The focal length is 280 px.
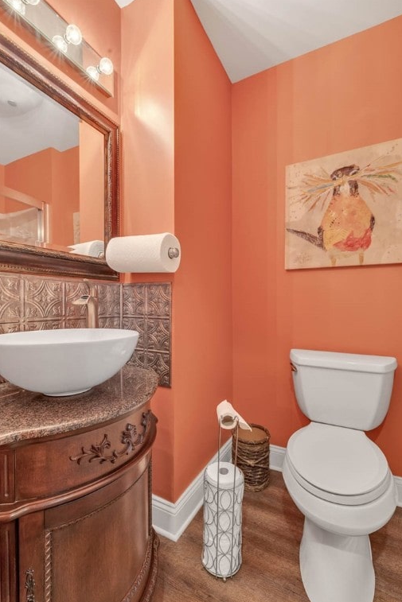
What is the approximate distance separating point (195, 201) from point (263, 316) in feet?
2.69

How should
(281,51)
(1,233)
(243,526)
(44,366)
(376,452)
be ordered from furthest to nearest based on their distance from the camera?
(281,51)
(243,526)
(376,452)
(1,233)
(44,366)

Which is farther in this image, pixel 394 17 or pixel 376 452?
pixel 394 17

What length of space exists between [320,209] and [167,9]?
1.21m

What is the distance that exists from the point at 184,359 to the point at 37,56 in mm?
1340

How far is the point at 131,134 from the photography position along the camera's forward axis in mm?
1397

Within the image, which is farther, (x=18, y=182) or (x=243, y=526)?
(x=243, y=526)

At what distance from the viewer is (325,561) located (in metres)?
1.02

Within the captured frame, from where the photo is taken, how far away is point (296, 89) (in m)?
1.68

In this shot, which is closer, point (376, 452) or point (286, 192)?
point (376, 452)

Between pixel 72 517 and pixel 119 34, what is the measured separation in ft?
6.66

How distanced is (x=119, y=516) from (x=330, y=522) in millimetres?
670

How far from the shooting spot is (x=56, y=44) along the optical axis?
44.0 inches

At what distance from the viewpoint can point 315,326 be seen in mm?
1640

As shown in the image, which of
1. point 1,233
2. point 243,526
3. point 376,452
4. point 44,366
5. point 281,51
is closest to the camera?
point 44,366

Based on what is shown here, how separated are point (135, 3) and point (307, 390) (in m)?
2.13

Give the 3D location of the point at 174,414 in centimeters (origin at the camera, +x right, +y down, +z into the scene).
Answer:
(-12, 51, 127)

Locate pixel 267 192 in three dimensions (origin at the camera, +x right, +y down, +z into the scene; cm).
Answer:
(42, -68, 177)

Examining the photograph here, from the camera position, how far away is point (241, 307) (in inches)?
73.3

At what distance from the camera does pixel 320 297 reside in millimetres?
1630

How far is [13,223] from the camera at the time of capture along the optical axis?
99cm

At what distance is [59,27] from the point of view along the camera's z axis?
3.73ft

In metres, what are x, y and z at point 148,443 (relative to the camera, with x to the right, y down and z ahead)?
(-0.16, 0.44, 0.86)
